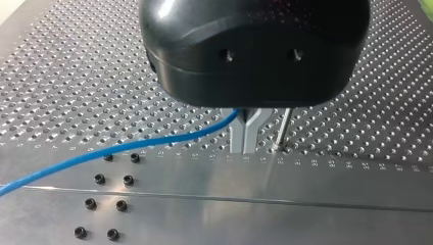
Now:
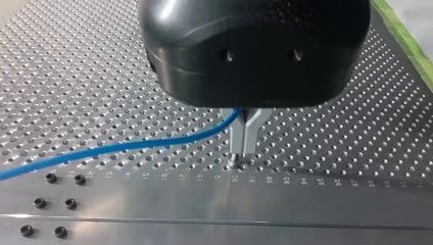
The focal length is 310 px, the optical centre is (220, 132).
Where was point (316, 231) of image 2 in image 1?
[363, 212]
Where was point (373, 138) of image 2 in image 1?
[415, 124]
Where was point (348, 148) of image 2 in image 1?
[391, 134]
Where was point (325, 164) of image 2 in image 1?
[368, 149]
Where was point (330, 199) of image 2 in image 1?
[375, 182]
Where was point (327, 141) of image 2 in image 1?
[369, 126]
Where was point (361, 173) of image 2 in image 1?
[405, 158]
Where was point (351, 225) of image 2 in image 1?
[397, 207]
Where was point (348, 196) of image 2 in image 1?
[393, 180]
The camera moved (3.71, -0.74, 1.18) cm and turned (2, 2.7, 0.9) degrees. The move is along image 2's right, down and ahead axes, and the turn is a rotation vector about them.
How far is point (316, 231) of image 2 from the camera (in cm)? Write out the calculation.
In image 1: (363, 212)
Lens distortion: small
Corrected for the turn = (363, 212) rotated by (-2, -2.7, -0.9) degrees = (348, 220)
Shift in x = 348 − 316 = 32 px
Pixels from centre = 348 − 220 = 128 px
Depth = (focal length × move right − pixels from centre × move ahead) / shift = (310 × 3.71 − 128 × 1.18) / 32 = (1150.1 − 151.04) / 32 = 999.06 / 32 = 31.2 cm
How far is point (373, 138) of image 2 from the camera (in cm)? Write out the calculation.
In image 1: (415, 124)
Lens distortion: small
Corrected for the turn = (415, 124) rotated by (-2, -2.7, -0.9) degrees = (395, 132)
Shift in x = 395 − 373 = 22 px
Pixels from centre = 395 − 220 = 175 px
Depth = (focal length × move right − pixels from centre × move ahead) / shift = (310 × 3.71 − 175 × 1.18) / 22 = (1150.1 − 206.5) / 22 = 943.6 / 22 = 42.9 cm
